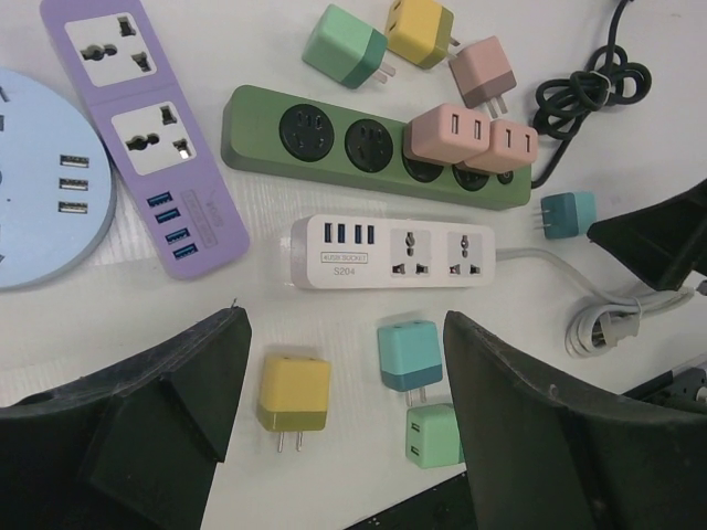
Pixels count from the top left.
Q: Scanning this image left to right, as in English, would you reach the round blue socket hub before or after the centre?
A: before
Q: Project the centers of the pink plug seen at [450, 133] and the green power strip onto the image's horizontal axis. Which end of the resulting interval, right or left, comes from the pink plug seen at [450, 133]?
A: right
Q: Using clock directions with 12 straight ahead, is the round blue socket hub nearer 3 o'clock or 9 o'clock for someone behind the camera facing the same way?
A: 9 o'clock
